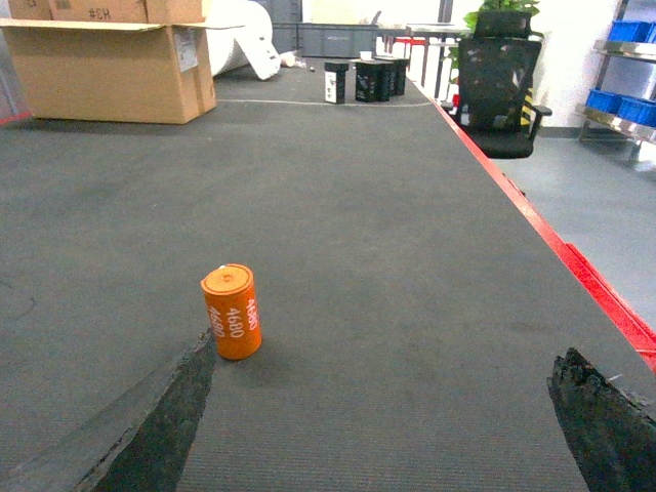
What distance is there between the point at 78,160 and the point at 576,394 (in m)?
1.022

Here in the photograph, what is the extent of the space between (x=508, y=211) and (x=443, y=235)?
0.537 ft

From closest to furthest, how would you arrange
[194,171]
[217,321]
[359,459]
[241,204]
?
[359,459]
[217,321]
[241,204]
[194,171]

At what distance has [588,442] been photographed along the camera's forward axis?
0.086 metres

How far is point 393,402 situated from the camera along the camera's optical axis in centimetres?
35.3

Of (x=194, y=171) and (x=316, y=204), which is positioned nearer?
(x=316, y=204)

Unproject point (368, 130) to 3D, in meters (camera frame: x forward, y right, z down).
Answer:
(1.135, 0.092, -0.345)

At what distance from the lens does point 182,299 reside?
18.40 inches

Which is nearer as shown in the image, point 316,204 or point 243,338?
point 243,338

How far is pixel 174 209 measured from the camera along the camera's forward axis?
677mm

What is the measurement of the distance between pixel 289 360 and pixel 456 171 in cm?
63.0

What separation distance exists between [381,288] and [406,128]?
2.607 ft

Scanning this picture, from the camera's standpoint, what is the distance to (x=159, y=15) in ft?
3.379

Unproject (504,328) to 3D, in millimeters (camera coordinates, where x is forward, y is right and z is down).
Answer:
(438, 181, 78)

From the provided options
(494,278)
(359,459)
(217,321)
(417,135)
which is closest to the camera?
(359,459)

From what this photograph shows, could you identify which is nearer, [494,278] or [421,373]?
[421,373]

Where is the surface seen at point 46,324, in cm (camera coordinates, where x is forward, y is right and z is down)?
(42.7, -30.0, 7.2)

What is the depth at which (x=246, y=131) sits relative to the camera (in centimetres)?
109.8

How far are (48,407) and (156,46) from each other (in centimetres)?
99.0

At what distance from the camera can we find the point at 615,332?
43.5cm

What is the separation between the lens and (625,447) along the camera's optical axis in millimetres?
76

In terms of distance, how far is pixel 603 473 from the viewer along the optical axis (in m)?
0.081

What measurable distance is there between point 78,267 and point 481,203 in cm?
63.2
